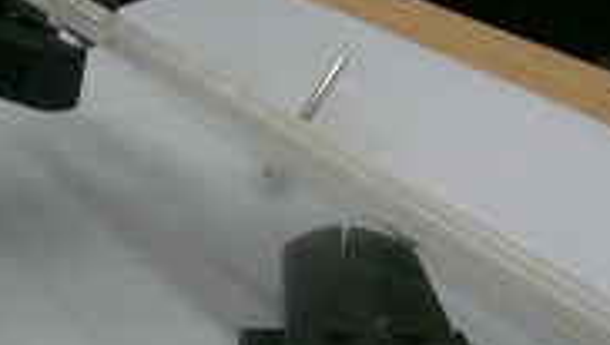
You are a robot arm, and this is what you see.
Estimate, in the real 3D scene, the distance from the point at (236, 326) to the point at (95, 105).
8.1 inches.
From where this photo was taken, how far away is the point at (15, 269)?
13.2 inches.
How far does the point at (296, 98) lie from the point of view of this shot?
17.9 inches.
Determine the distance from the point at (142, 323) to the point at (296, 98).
7.7 inches.
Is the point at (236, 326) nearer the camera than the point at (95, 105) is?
Yes.
